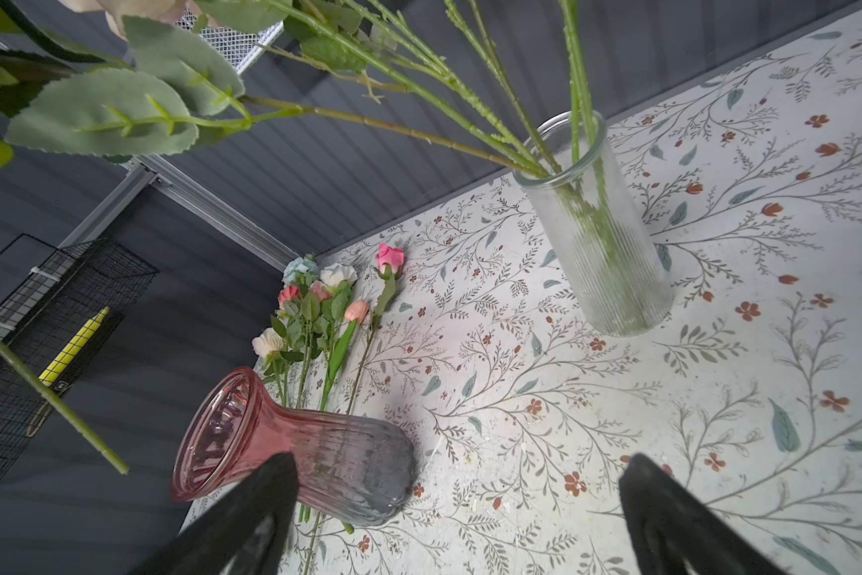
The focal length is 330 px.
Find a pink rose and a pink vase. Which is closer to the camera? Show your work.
Pink rose: pixel (389, 255), depth ≈ 60.5 cm
Pink vase: pixel (352, 453), depth ≈ 33.8 cm
Depths: 33.8 < 60.5
Answer: pink vase
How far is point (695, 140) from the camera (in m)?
0.407
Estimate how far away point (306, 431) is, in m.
0.308
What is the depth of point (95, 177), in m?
0.666
